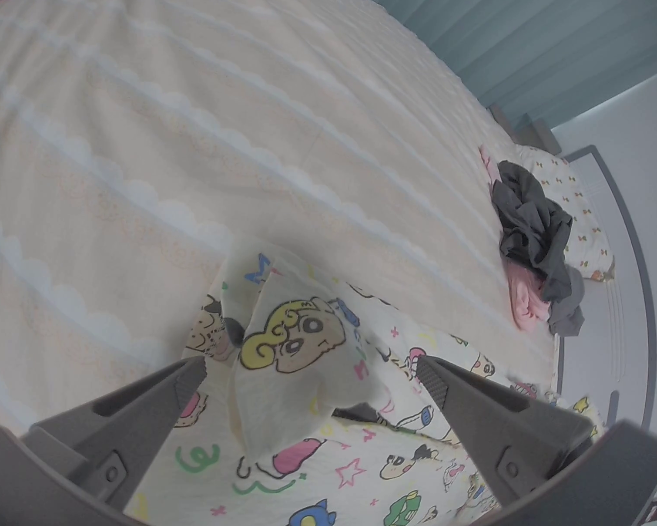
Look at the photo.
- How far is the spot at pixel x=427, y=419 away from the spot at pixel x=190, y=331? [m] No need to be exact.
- About 0.18 m.
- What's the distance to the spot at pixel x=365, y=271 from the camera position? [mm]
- About 186 mm.
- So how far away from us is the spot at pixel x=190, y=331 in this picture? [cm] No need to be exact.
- About 11 cm.
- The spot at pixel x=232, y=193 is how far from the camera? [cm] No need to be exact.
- About 14 cm.
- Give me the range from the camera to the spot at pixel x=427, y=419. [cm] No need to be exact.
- About 15 cm.
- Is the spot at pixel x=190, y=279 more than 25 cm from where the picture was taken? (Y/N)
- N.
